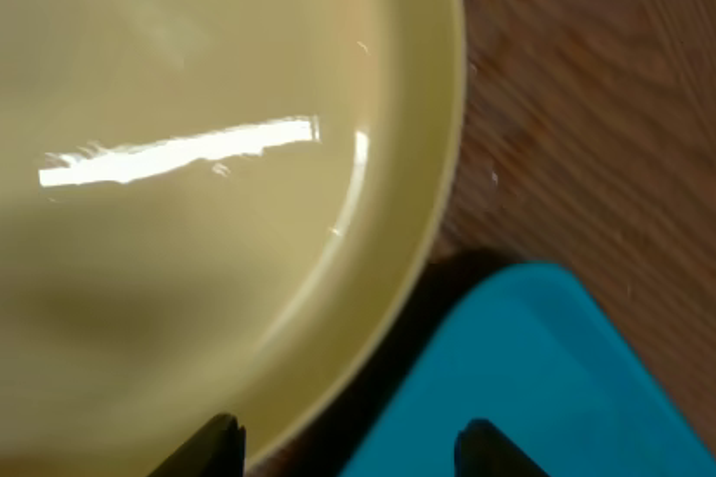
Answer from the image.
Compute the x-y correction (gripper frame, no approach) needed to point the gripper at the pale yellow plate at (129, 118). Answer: left 0.047 meters; up 0.043 meters
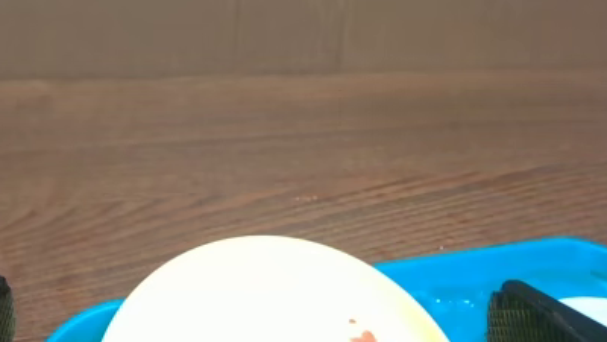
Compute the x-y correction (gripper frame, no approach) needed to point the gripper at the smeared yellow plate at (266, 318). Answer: right 0.009 meters; down 0.154 meters
